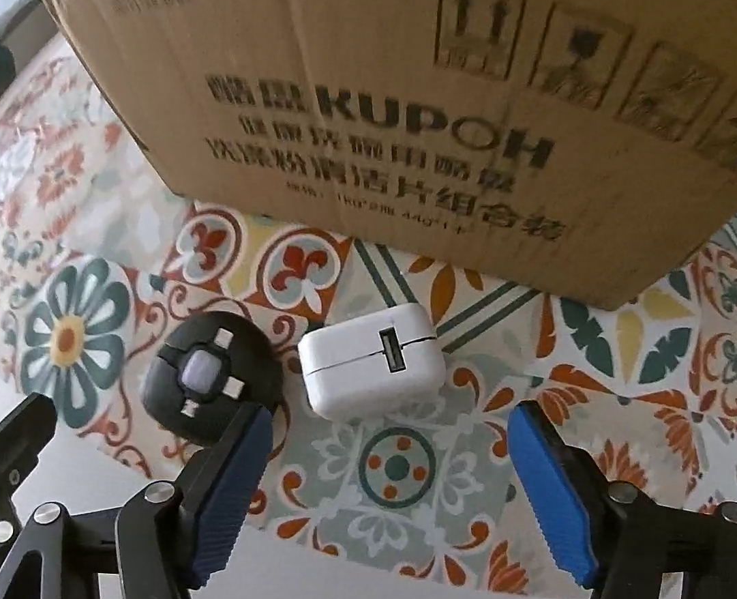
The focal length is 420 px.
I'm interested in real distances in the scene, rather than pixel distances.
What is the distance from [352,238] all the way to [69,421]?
0.174 meters

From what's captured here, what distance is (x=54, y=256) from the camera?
8.14 inches

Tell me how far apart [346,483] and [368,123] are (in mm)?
130

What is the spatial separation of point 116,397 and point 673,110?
234mm

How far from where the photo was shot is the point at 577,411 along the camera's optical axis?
157mm

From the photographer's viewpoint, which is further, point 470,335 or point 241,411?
point 470,335

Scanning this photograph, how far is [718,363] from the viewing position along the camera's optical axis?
0.513 feet

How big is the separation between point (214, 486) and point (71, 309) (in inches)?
6.98

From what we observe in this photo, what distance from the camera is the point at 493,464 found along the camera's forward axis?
0.153 m

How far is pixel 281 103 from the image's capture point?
0.115 metres

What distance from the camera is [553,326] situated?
0.563ft

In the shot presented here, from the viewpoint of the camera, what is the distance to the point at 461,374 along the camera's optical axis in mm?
168

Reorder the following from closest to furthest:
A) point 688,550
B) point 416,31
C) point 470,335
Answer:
point 688,550
point 416,31
point 470,335

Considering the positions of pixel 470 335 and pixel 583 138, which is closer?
pixel 583 138

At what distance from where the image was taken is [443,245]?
0.546ft

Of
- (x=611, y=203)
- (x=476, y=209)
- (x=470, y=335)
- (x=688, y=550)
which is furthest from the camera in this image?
(x=470, y=335)

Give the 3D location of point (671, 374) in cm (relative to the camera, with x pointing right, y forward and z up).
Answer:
(14.2, 15.8, -3.5)

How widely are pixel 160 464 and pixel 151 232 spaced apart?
4.75 inches

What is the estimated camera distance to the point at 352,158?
132 millimetres

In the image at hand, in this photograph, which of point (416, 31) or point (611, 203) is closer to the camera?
point (416, 31)

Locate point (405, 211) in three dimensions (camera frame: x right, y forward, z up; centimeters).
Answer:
(1.4, 15.2, 3.2)

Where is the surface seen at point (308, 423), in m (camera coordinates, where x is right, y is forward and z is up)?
(-0.025, 0.164, -0.050)

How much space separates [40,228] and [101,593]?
0.225m
